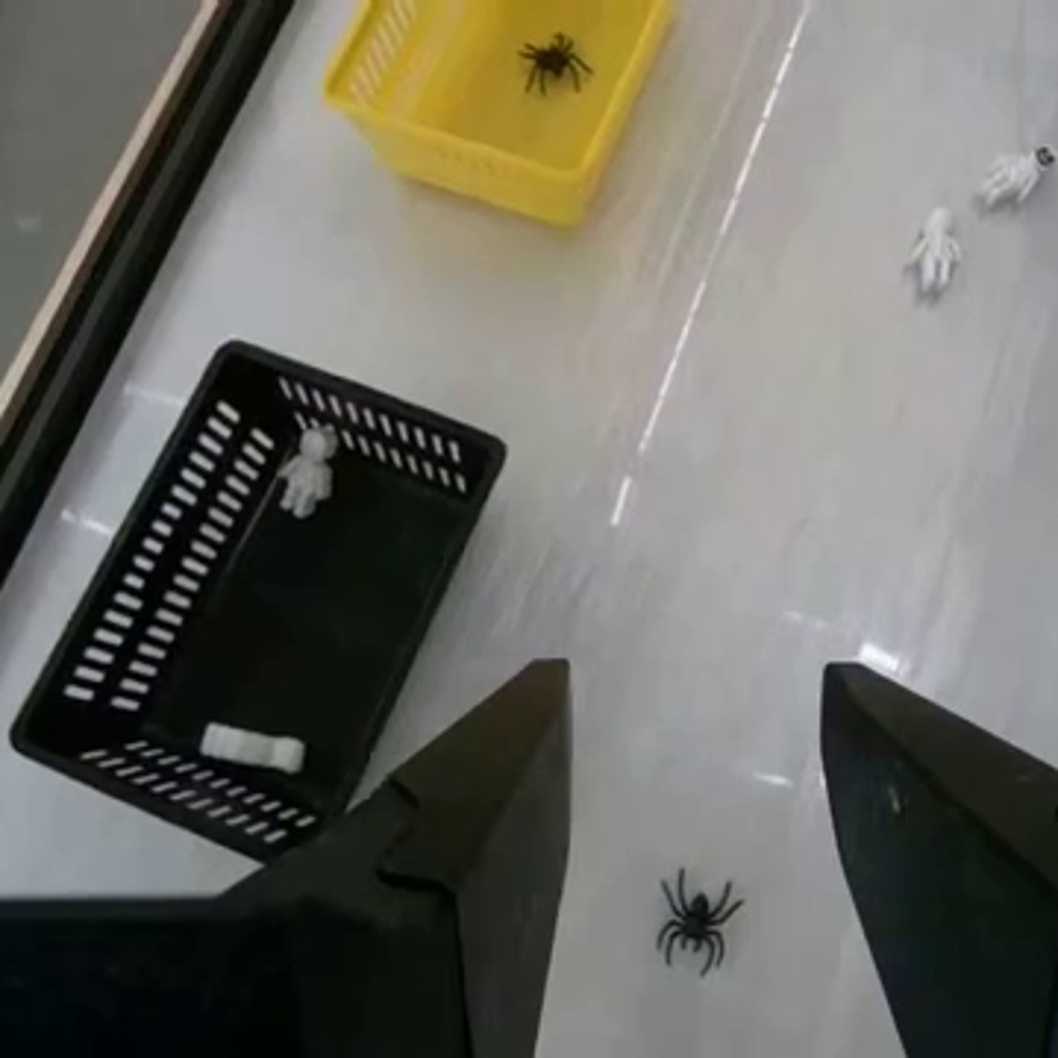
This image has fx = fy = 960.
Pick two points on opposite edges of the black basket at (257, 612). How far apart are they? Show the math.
Physical span ≈ 15.4 cm
Opposite edges: (158, 813), (355, 387)
Apparent span = √((355 - 158)² + (813 - 387)²) = 469 px
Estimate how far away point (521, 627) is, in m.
0.367
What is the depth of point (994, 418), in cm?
38.2
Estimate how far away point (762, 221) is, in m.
0.408
